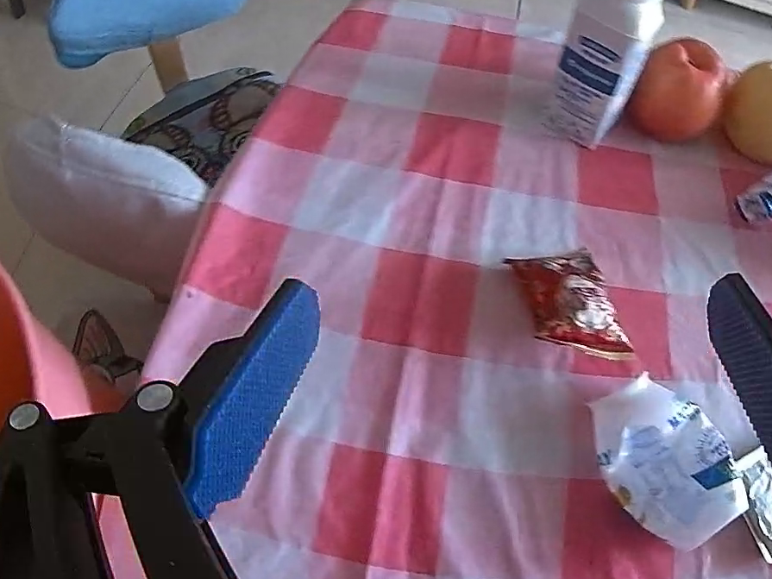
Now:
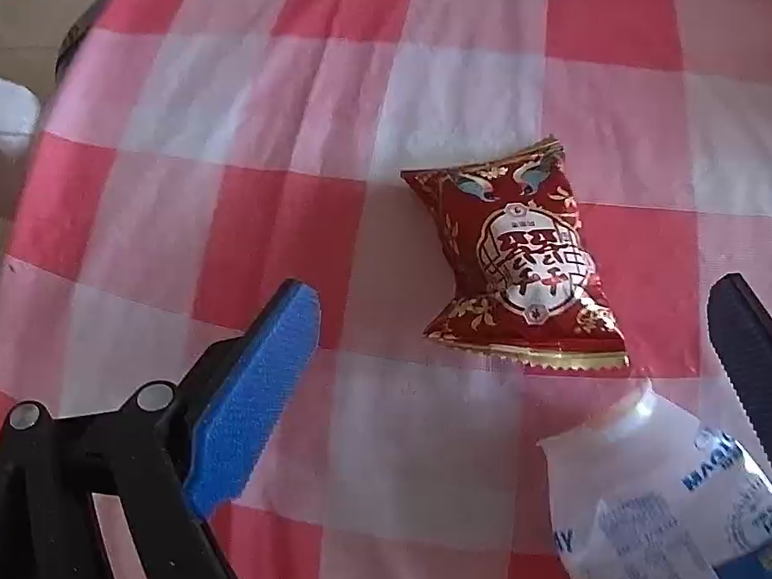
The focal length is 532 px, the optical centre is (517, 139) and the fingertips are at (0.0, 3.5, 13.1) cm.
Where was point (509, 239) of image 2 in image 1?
[575, 289]
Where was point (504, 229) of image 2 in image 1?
[571, 285]
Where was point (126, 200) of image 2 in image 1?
[304, 261]
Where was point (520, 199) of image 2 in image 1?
[576, 273]
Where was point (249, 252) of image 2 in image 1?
[402, 301]
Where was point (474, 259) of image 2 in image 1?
[554, 302]
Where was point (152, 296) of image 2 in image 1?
[329, 323]
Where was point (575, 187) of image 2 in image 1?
[602, 272]
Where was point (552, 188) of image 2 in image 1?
[591, 270]
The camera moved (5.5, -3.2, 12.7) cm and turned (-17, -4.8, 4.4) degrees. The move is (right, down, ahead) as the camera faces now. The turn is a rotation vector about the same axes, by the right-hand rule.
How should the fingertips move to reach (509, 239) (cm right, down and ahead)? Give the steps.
Match in image 1: (575, 289)
Lens distortion: small
Corrected for the turn = (575, 289) rotated by (17, 4.8, -4.4) degrees = (623, 122)
Shift in y = 122 - 239 = -117 px
Pixels from centre = 122 - 139 = -17 px
Depth = (focal length × move down - pixels from centre × move ahead) / shift = (532 × (-3.2) - (-17) × 12.7) / (-117) = (-1702.4 - (-215.9)) / (-117) = -1486.5 / (-117) = 12.7 cm
Right of the camera = (x - centre x) × depth / focal length = (509 - 517) × 12.7 / 532 = -0.2 cm
Down from the camera = (y - centre y) × depth / focal length = (239 - 139) × 12.7 / 532 = 2.4 cm
From the fingertips = (right, down, depth) - fingertips = (-0.2, 2.4, 12.7) - (0.0, 3.5, 13.1) = (-0.2, -1.1, -0.4) cm
Would the fingertips close on that exact spot? maybe
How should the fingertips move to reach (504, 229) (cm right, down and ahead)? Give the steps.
Match in image 1: (571, 285)
Lens distortion: small
Corrected for the turn = (571, 285) rotated by (17, 4.8, -4.4) degrees = (619, 118)
Shift in x = 619 - 504 = 115 px
Pixels from centre = 619 - 517 = 102 px
Depth = (focal length × move right - pixels from centre × move ahead) / shift = (532 × 5.5 - 102 × 12.7) / 115 = (2926 - 1295.4) / 115 = 1630.6 / 115 = 14.2 cm
Right of the camera = (x - centre x) × depth / focal length = (504 - 517) × 14.2 / 532 = -0.3 cm
Down from the camera = (y - centre y) × depth / focal length = (229 - 139) × 14.2 / 532 = 2.4 cm
From the fingertips = (right, down, depth) - fingertips = (-0.3, 2.4, 14.2) - (0.0, 3.5, 13.1) = (-0.3, -1.1, 1.1) cm
Would the fingertips close on that exact spot? maybe
